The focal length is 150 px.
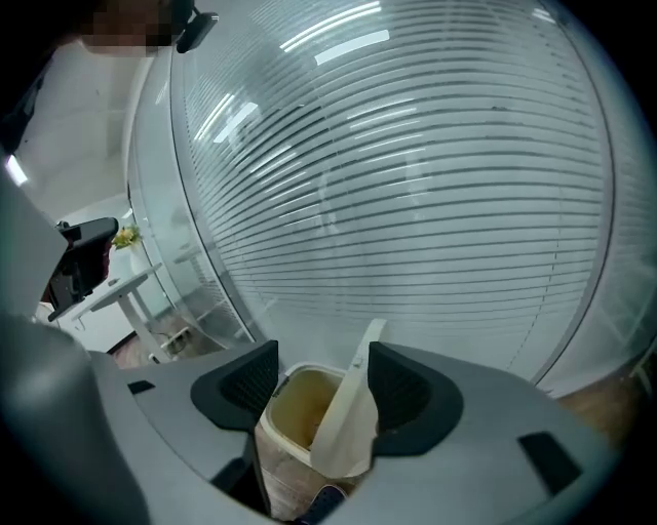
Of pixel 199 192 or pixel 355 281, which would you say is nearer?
pixel 355 281

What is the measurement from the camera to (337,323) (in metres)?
0.363

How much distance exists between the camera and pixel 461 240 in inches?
7.23

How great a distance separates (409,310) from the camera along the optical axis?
0.872 ft

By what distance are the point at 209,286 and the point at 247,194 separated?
535 mm

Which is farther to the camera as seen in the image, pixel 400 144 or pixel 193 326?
pixel 193 326

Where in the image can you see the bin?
[294, 410]

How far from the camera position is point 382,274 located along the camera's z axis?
0.260 metres

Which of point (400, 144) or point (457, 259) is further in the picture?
point (457, 259)

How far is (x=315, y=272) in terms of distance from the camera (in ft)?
1.054

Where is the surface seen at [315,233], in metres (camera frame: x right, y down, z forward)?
(-0.024, -0.053, 0.280)

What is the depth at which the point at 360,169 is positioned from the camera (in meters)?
0.203

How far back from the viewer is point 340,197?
9.20 inches

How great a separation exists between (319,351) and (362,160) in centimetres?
50.9

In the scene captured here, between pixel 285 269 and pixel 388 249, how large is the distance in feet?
0.759

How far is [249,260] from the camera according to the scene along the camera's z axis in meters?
0.406

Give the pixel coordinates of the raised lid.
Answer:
(352, 406)

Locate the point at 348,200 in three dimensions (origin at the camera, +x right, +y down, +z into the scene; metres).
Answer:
(0.030, -0.096, 0.231)

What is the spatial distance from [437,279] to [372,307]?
13.4 cm
